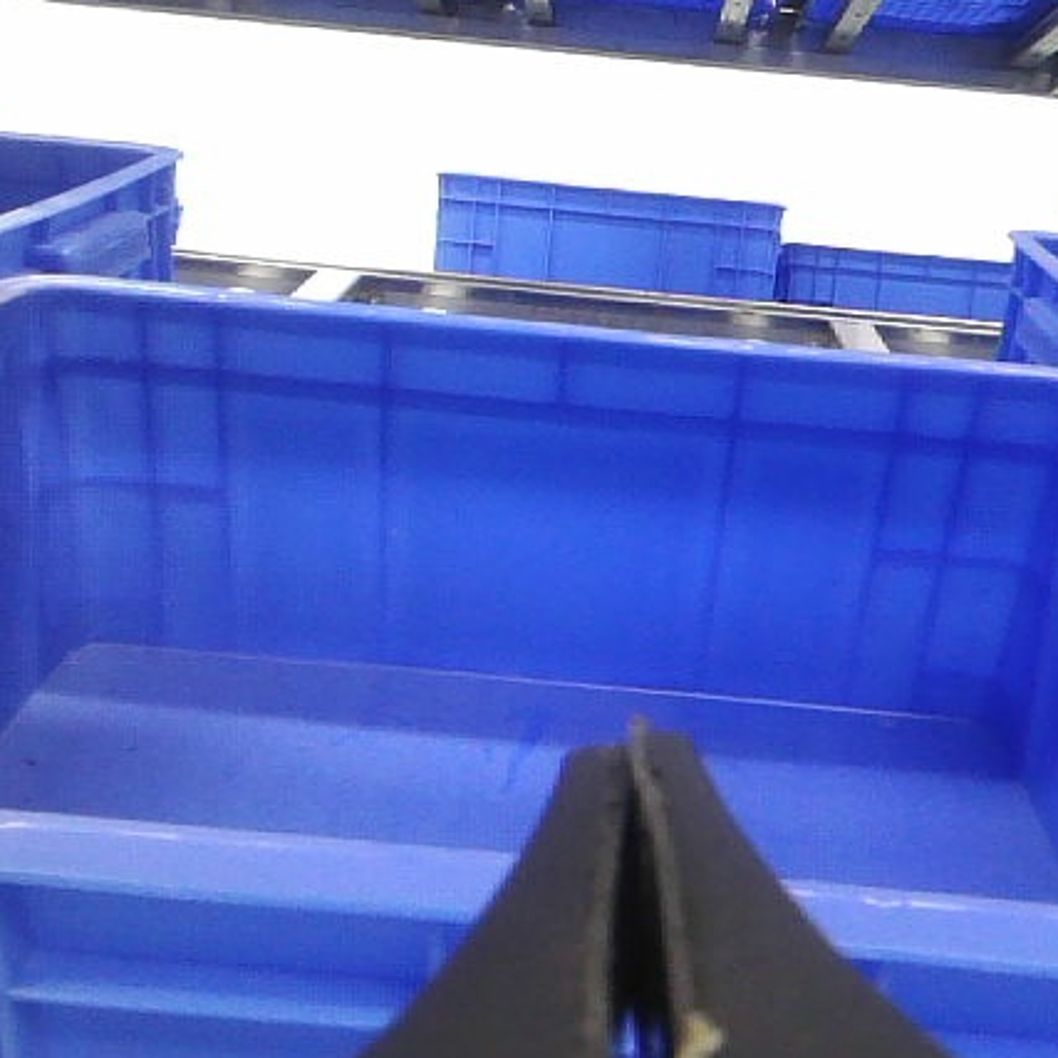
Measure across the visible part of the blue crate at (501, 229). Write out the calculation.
True size ≈ 42.0 cm
Edges: (440, 221), (775, 254)
Size in pixels = √((775 − 440)² + (254 − 221)²) = 337 px
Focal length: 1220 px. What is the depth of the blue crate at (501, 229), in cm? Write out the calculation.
Depth = focal length × true size ÷ size in pixels = 1220 × 42.0 ÷ 337 = 152.0 cm
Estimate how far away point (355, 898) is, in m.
0.182
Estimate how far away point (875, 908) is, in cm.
19.1
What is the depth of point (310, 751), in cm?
47.0
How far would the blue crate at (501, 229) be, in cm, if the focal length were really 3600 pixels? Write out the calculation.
Depth = focal length × true size ÷ size in pixels = 3600 × 42.0 ÷ 337 = 448.7 cm
